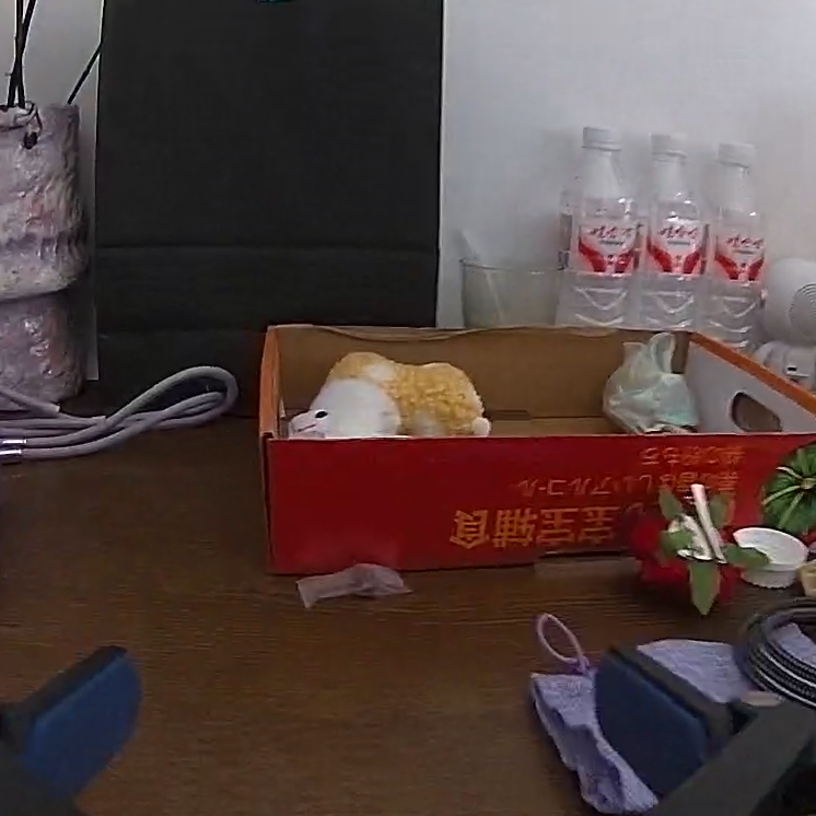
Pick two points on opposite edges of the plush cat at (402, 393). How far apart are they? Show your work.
Physical size ~ 10.5 cm
Endpoints: (317, 395), (476, 392)
Apparent size = sqrt((476 - 317)**2 + (395 - 392)**2) = 159 px
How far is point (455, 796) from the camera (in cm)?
25.4
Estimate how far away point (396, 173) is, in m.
0.55
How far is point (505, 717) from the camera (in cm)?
29.3
